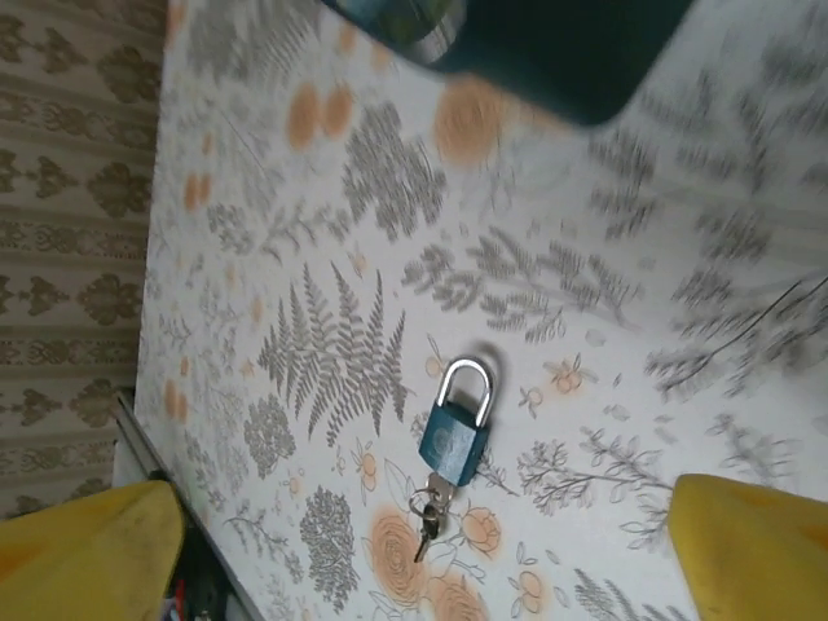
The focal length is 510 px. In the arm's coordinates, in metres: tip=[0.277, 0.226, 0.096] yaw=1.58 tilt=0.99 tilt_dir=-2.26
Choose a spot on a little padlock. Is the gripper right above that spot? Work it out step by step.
Little padlock: pixel (456, 427)
Going straight down, the gripper lands at: (636, 452)
Error right in the image ≈ -0.066 m
Error up in the image ≈ 0.004 m
Image right, in the arm's axes = (cos(yaw), sin(yaw)) = (cos(1.58), sin(1.58)) = (-0.009, 1.000)
Image up, in the arm's axes = (-sin(yaw), cos(yaw)) = (-1.000, -0.009)
Move = error right · image right + error up · image up = -0.066 · (-0.009, 1.000) + 0.004 · (-1.000, -0.009) = (-0.003, -0.066) m
Goal = tip + move = (0.277, 0.226) + (-0.003, -0.066) = (0.274, 0.160) m
Distance to move = √((-0.003)² + (-0.066)²) = 0.066 m
Lined up (within 0.02 m)? 0.066 ≥ 0.02, so no
